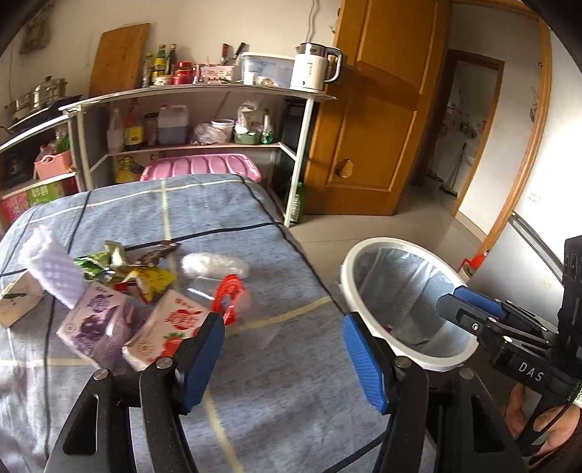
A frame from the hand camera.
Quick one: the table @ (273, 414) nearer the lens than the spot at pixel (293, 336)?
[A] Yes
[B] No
A

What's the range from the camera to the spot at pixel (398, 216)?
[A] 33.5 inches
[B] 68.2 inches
B

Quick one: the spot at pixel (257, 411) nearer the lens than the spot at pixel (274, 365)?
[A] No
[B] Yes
B

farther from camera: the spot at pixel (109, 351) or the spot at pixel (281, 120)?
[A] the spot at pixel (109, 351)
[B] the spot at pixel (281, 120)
B

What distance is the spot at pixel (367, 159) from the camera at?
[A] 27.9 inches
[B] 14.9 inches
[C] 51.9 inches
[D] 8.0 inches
C

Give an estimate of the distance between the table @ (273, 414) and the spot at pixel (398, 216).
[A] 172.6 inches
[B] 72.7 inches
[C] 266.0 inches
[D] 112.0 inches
B

